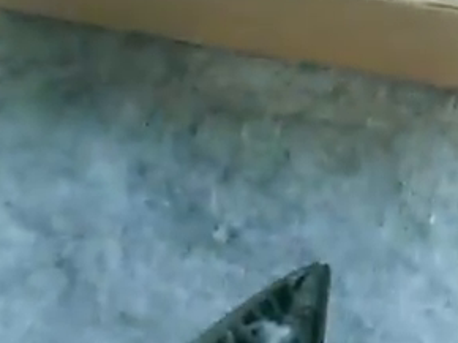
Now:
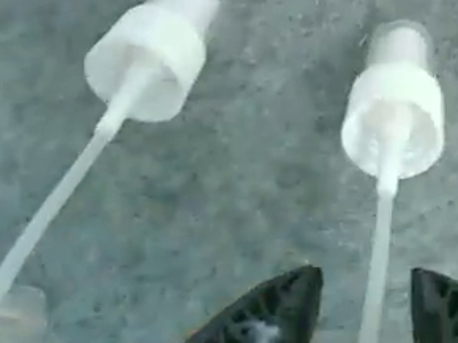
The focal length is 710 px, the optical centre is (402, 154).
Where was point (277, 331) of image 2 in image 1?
on the gripper
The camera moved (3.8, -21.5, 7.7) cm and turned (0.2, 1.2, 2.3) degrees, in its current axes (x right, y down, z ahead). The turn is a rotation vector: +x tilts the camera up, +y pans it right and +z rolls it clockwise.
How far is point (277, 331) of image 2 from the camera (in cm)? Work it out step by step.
Same point in image 1: it moves with the camera, so can't triangulate
Estimated depth ≈ 10.7 cm
